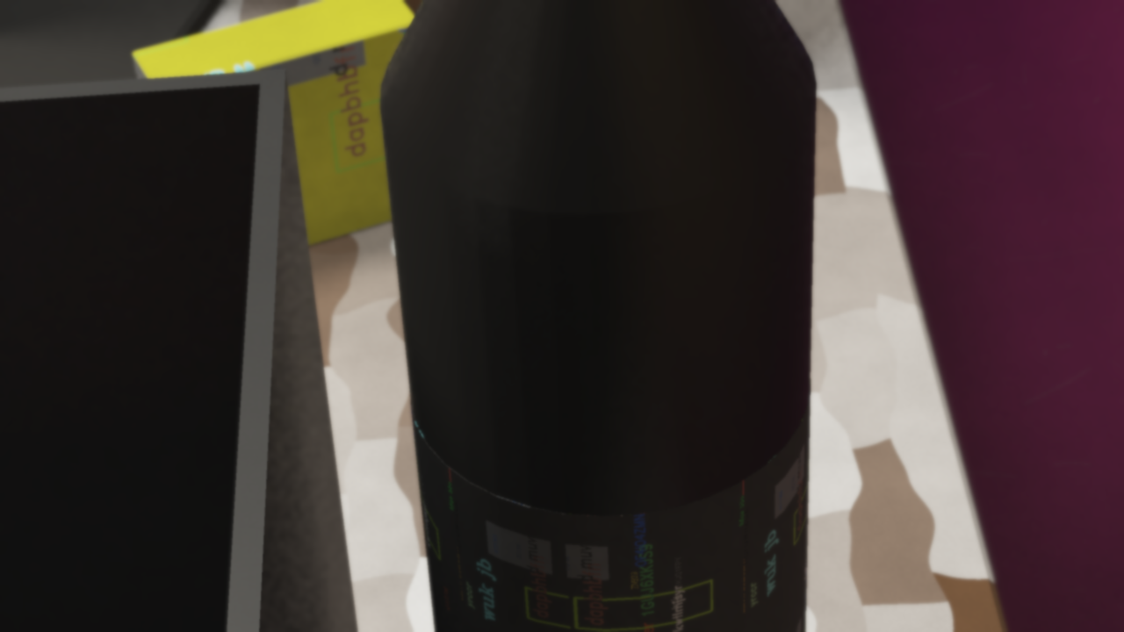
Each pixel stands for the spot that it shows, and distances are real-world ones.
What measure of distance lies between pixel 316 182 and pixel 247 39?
5.4 cm

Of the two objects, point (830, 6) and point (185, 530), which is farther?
point (830, 6)

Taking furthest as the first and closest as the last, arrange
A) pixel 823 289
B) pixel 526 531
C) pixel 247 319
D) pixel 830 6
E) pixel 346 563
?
pixel 830 6 → pixel 823 289 → pixel 346 563 → pixel 526 531 → pixel 247 319

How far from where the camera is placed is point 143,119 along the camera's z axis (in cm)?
55.9

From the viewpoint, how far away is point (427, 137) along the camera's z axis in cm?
50.7

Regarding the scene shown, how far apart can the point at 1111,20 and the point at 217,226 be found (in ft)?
5.547

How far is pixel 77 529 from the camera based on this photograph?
631 millimetres

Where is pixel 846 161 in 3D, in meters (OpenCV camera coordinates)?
(0.098, -0.053, 0.905)

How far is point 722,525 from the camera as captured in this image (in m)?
0.553

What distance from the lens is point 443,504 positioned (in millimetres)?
568

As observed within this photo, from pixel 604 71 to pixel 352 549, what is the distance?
0.999 ft

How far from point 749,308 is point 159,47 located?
1.212ft

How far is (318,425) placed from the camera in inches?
22.86

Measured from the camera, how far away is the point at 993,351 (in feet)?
6.037

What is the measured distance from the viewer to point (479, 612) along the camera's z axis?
0.577 meters

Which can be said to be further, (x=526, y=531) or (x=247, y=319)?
(x=526, y=531)

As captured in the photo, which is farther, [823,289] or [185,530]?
[823,289]

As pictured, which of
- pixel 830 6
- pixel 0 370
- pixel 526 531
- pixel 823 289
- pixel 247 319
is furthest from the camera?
pixel 830 6

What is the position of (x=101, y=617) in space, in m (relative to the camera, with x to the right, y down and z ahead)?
(-0.114, 0.075, 0.649)

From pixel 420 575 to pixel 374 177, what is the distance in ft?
0.565

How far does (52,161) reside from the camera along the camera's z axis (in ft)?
1.851

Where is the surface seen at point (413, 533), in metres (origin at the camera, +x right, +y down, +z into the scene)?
(-0.043, 0.064, 0.768)
